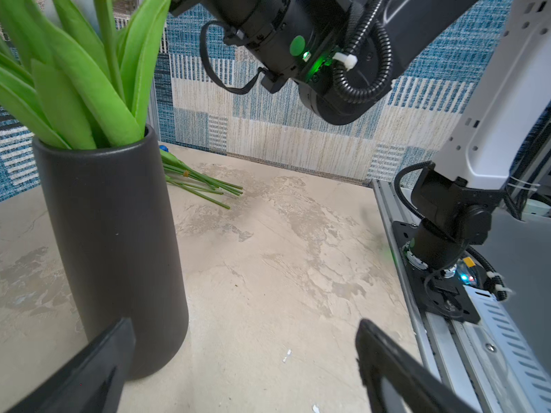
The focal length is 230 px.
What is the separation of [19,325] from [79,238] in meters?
0.215

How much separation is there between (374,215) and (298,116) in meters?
0.318

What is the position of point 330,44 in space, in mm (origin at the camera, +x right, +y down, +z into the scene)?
(48, -137, 215)

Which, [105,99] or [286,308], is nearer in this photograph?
[105,99]

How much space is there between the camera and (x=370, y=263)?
0.412 m

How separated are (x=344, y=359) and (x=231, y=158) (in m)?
0.548

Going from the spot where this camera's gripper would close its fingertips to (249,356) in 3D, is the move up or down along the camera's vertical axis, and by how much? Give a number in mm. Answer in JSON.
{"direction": "down", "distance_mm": 104}

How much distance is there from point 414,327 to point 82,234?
1.246 feet

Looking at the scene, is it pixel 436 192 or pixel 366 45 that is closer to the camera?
pixel 366 45

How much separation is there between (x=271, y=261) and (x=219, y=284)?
0.090m

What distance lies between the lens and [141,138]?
0.134 meters

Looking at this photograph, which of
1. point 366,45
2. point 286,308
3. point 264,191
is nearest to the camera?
point 366,45

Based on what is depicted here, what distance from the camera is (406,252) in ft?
1.385

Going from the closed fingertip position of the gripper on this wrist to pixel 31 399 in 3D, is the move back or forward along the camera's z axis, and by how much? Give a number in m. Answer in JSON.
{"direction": "back", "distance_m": 0.045}

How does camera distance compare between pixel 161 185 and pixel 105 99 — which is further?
pixel 161 185

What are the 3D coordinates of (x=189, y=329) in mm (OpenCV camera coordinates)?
(-102, 134, 262)

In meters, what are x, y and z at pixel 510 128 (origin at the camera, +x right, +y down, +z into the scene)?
(0.253, -0.080, 0.292)

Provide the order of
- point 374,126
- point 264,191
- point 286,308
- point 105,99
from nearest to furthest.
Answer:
1. point 105,99
2. point 286,308
3. point 264,191
4. point 374,126

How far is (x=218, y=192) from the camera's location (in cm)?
51.5

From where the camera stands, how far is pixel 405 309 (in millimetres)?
348

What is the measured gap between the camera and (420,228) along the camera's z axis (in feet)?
1.289

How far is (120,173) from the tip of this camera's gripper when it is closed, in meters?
0.105

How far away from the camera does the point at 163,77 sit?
685 millimetres

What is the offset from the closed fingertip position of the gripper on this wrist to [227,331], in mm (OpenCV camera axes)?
(-44, 88, 175)

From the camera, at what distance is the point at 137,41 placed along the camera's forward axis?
0.401ft

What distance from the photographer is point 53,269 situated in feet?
0.929

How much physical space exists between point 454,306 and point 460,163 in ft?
0.591
